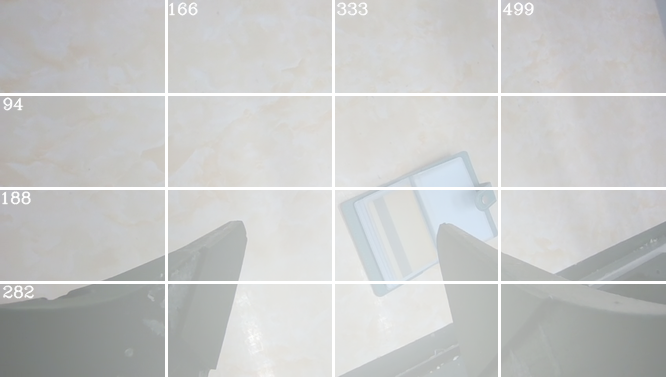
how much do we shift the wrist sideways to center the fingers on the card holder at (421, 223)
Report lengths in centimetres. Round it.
From here, 9 centimetres to the right.
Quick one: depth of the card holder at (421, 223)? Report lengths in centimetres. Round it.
Around 36 centimetres.
